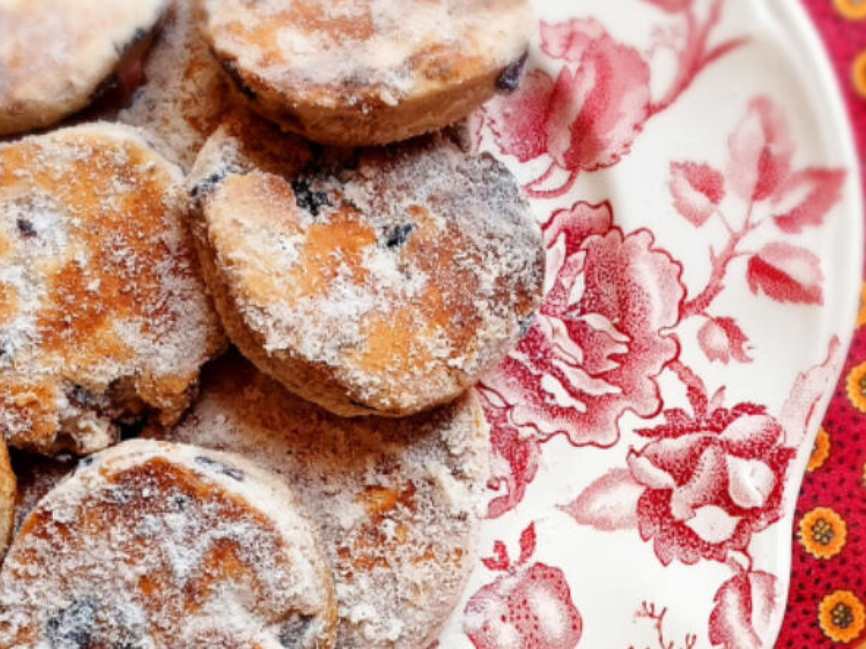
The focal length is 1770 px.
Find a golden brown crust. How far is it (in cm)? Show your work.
Position in the image: (364, 264)
Edge pixels: (195, 207), (532, 314)
Span in pixels = sqrt((532 - 195)**2 + (314 - 207)**2) = 354 px
True span ~ 6.5 cm
Distance = focal length * true span / span in pixels = 1770 * 6.5 / 354 = 32.5 cm
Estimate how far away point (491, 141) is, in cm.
35.3
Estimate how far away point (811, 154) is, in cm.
34.7
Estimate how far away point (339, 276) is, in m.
0.324
